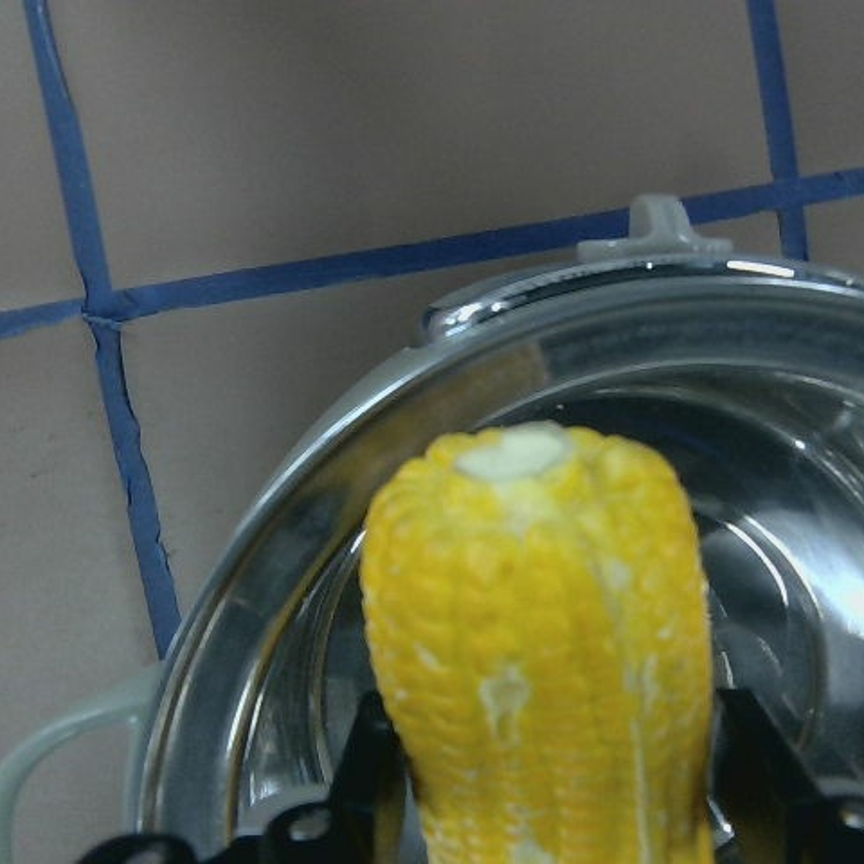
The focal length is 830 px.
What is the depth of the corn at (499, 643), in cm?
14.4
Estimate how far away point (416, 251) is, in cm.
28.8
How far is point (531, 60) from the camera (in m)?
0.286
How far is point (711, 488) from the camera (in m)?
0.263
